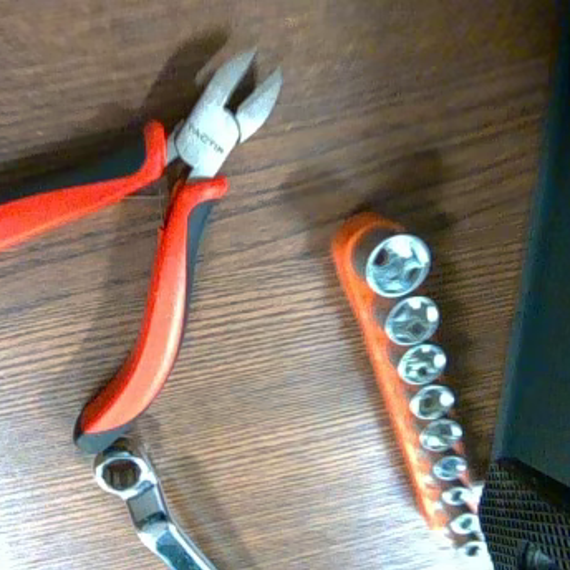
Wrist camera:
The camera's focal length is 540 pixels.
Prompt: The silver wrench near column 125, row 474 stays where it is. Does the pliers near column 77, row 193 need to move up or down in the image to get there?
Response: down

Prompt: Looking at this image, would you say the gripper sits to the right of the pliers near column 77, row 193?
Response: yes

Prompt: If the gripper travels 0.07 meters the way it's pointing, do its fingertips pass the point level with the pliers near column 77, row 193?
Response: yes

Prompt: keeping the gripper still, which horizontal direction in the frame should the silver wrench near column 125, row 474 go to line up with it?
Response: right

